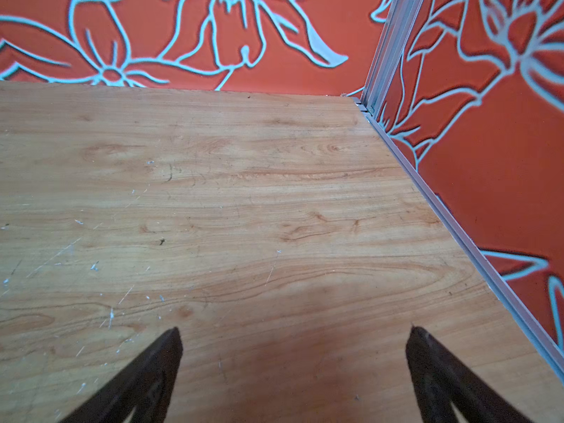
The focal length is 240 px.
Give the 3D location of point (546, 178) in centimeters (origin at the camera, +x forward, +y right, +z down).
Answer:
(22.4, 26.8, -3.1)

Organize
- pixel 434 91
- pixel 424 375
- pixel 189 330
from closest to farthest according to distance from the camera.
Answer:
pixel 424 375, pixel 189 330, pixel 434 91

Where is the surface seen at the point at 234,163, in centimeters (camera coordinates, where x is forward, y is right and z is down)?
(28.3, -5.5, -5.4)

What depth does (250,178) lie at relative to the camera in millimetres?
269

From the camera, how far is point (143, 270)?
19.0cm

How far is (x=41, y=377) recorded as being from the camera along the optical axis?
145 millimetres

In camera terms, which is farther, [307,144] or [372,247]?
[307,144]

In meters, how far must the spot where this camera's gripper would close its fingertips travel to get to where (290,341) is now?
0.08

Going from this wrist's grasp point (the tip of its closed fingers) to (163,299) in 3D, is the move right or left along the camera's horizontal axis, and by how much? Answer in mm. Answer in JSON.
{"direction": "left", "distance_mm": 90}

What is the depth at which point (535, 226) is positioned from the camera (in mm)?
238

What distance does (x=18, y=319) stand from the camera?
0.16 m

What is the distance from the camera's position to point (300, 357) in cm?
16.2

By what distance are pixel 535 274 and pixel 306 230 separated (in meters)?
0.25

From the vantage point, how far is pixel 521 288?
0.26 meters

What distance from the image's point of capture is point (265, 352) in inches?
6.39

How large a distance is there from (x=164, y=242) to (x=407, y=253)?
22.2 cm

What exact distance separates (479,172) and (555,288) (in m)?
0.14

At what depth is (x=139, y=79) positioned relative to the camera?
15.63 inches

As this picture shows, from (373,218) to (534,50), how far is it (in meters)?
0.23

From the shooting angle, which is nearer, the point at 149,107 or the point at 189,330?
the point at 189,330

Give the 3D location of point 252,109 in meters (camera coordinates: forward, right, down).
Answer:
(0.367, -0.045, -0.150)

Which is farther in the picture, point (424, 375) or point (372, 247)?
point (372, 247)

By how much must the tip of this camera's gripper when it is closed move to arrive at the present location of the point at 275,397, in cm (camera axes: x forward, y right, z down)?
(5.2, -0.8, 5.8)

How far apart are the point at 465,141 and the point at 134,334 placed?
40.7 cm

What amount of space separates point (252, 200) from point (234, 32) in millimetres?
287

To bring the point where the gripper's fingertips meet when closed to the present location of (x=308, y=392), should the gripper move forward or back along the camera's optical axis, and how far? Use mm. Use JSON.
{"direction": "forward", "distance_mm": 54}

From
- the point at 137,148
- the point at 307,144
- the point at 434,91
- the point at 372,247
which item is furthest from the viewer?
the point at 434,91
